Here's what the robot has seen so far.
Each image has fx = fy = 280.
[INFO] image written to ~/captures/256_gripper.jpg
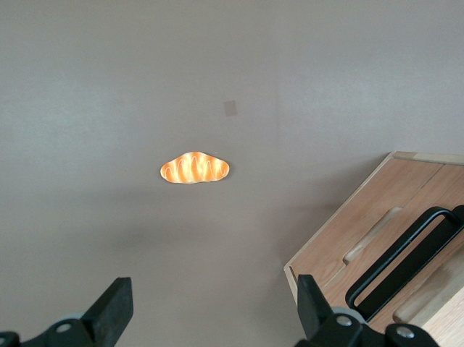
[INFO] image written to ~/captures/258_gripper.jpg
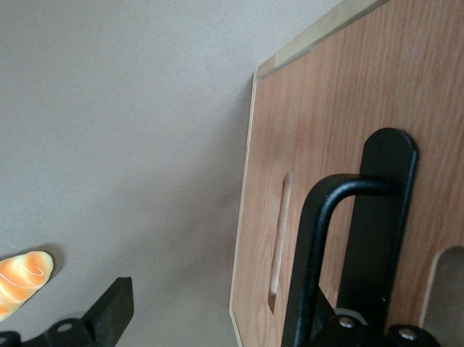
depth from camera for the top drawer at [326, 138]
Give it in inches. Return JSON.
{"value_in": 6.6}
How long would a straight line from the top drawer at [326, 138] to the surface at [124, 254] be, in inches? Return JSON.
{"value_in": 11.7}
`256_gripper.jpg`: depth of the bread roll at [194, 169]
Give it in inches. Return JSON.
{"value_in": 21.2}
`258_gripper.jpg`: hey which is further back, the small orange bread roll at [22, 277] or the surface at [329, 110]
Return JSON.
{"value": "small orange bread roll at [22, 277]"}
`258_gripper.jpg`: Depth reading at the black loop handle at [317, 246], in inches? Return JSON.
{"value_in": 4.3}
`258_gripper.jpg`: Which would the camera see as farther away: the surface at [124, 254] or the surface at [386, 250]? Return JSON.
{"value": "surface at [124, 254]"}
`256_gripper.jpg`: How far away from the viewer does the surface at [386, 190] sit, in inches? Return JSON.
{"value_in": 19.1}
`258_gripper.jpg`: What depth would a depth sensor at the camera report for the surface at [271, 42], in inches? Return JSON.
{"value_in": 13.5}
